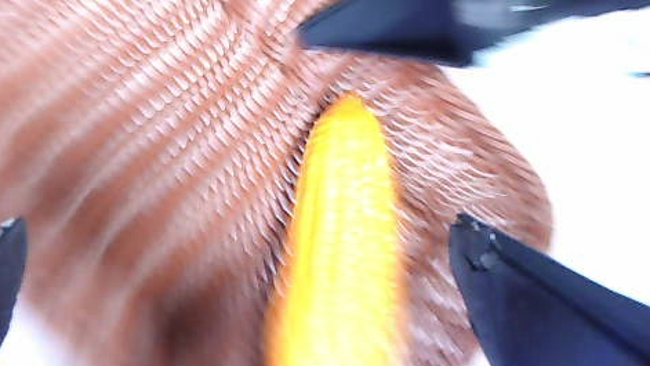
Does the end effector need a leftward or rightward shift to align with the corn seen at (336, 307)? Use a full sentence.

Relative to the gripper, the corn seen at (336, 307) is on the right.

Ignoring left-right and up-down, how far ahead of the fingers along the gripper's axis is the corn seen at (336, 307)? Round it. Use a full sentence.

The approach-axis offset between the TCP and the corn seen at (336, 307) is 0.10 meters.

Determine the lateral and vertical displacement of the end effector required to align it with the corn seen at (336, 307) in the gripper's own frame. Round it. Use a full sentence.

In the tool frame, pointing the fingers straight at the corn seen at (336, 307) calls for a shift of 0.04 meters right and 0.09 meters down.

